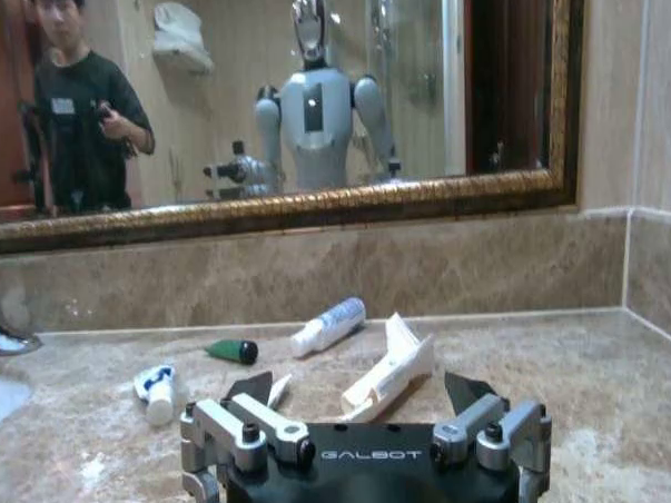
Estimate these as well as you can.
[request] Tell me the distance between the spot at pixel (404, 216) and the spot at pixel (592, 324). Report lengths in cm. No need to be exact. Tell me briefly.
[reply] About 30 cm apart.
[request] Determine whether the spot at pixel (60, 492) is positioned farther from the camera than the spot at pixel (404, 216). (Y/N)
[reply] N
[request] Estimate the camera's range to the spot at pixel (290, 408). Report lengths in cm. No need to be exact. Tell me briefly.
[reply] 43 cm from the camera.
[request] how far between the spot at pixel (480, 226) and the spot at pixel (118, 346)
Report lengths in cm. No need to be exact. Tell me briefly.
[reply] About 65 cm apart.
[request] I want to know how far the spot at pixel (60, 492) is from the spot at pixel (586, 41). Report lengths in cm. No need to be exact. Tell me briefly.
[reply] Around 78 cm.
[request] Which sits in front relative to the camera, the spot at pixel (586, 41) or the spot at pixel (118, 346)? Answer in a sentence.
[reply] The nearer one is the spot at pixel (586, 41).
